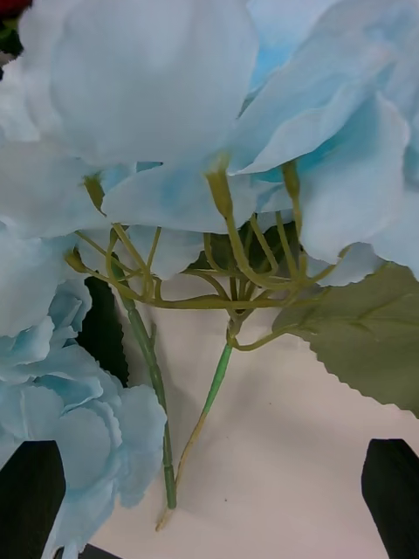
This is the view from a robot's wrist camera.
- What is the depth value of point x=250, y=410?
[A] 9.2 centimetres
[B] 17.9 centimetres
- [B] 17.9 centimetres
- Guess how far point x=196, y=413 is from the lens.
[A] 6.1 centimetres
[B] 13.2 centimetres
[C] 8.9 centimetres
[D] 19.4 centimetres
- [D] 19.4 centimetres
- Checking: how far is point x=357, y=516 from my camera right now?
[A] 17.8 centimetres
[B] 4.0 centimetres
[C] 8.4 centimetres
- [A] 17.8 centimetres
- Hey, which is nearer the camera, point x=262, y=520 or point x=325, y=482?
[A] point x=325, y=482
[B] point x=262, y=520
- [A] point x=325, y=482
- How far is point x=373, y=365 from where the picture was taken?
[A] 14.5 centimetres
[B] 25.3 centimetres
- [A] 14.5 centimetres
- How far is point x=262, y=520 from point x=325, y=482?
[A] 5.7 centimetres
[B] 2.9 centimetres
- [A] 5.7 centimetres
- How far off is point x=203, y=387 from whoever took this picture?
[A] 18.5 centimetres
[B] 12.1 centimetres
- [A] 18.5 centimetres
